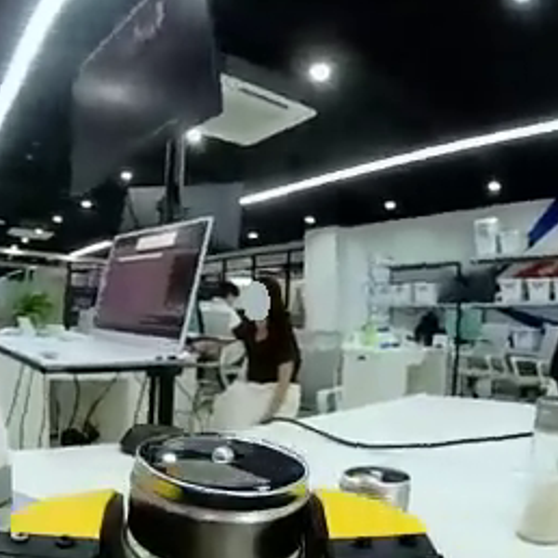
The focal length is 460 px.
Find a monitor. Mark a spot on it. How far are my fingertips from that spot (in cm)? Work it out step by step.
Where the fingertips would meet: pixel (251, 476), depth ≈ 12.8 cm
Monitor: pixel (148, 284), depth ≈ 86.7 cm
Ahead = object depth - fingertip depth = 86.7 - 12.8 = 73.9 cm
Right of the fingertips ≈ -13.6 cm
Down from the fingertips ≈ -6.5 cm
Total distance = sqrt(ahead^2 + right^2 + down^2) = sqrt(73.9^2 + (-13.6)^2 + (-6.5)^2) = 75.4 cm
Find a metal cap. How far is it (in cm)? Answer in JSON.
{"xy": [215, 505], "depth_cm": 9.0}
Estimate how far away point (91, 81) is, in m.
1.003
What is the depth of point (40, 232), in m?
5.423
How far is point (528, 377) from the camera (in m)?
3.428
